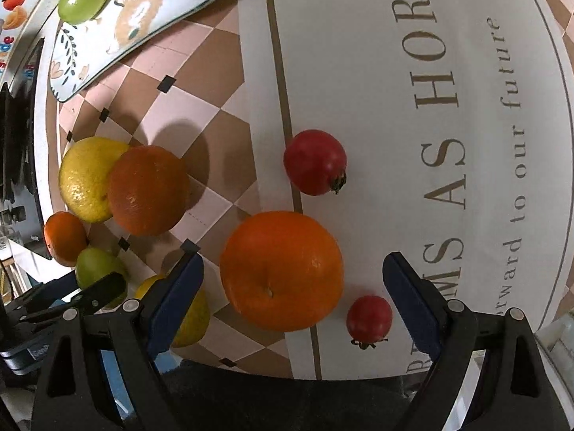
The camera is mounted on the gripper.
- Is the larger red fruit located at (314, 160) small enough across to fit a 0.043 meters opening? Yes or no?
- yes
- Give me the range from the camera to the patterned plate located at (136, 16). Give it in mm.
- 136 millimeters
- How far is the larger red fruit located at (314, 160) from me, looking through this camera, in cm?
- 11.1 centimeters
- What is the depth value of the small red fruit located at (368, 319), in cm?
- 12.1 centimeters
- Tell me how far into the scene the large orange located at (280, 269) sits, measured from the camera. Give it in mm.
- 100 millimeters
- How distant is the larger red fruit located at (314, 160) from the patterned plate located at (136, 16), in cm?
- 19.5 centimeters
